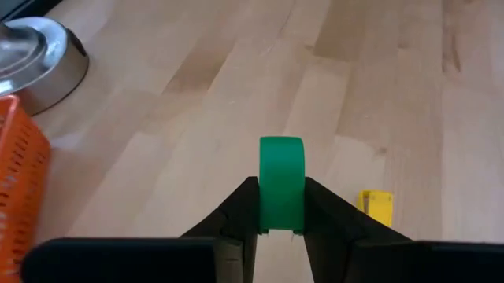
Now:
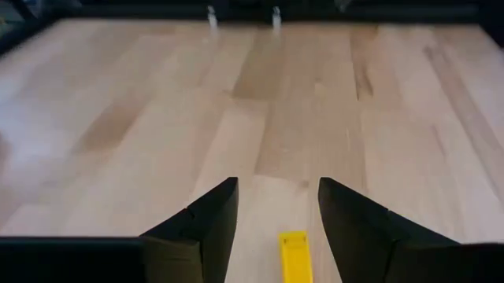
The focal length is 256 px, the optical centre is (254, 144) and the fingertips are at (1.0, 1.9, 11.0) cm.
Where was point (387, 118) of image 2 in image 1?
[473, 97]
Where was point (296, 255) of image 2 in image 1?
[380, 210]
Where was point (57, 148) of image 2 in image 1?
[152, 85]
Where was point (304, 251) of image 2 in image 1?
[388, 207]
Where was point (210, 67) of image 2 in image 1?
[290, 17]
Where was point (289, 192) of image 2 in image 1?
[367, 156]
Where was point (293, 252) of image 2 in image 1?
[378, 207]
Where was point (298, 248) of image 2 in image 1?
[383, 204]
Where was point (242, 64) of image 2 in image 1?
[323, 18]
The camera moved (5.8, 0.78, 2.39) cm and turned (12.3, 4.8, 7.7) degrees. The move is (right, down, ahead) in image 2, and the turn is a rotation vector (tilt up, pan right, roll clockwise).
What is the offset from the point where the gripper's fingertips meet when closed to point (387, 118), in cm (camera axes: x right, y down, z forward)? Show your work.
In image 1: (473, 97)
Lens distortion: small
Corrected for the turn = (473, 97) rotated by (-12.3, -4.8, -7.7) degrees = (429, 129)
Parallax in x = 429 - 387 = 42 px
Pixels from centre = 429 - 254 = 175 px
Depth = (focal length * move right - pixels from centre * move ahead) / parallax = (256 * 5.8 - 175 * 2.39) / 42 = (1484.8 - 418.25) / 42 = 1066.55 / 42 = 25.4 cm
Right of the camera: about 13.4 cm
Down from the camera: about -2.6 cm
Offset = (right, down, depth) - fingertips = (13.4, -2.6, 25.4) - (1.0, 1.9, 11.0) = (12.4, -4.5, 14.4) cm
Between the fingers? no
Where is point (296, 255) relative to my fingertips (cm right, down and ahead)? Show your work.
In image 1: (380, 210)
Lens distortion: small
Corrected for the turn = (380, 210) rotated by (-12.3, -4.8, -7.7) degrees = (374, 251)
Parallax in x = 374 - 296 = 78 px
Pixels from centre = 374 - 254 = 120 px
Depth = (focal length * move right - pixels from centre * move ahead) / parallax = (256 * 5.8 - 120 * 2.39) / 78 = (1484.8 - 286.8) / 78 = 1198 / 78 = 15.4 cm
Right of the camera = (x - centre x) * depth / focal length = (296 - 254) * 15.4 / 256 = 2.5 cm
Down from the camera = (y - centre y) * depth / focal length = (255 - 144) * 15.4 / 256 = 6.7 cm
Offset = (right, down, depth) - fingertips = (2.5, 6.7, 15.4) - (1.0, 1.9, 11.0) = (1.5, 4.8, 4.4) cm
Between the fingers? no
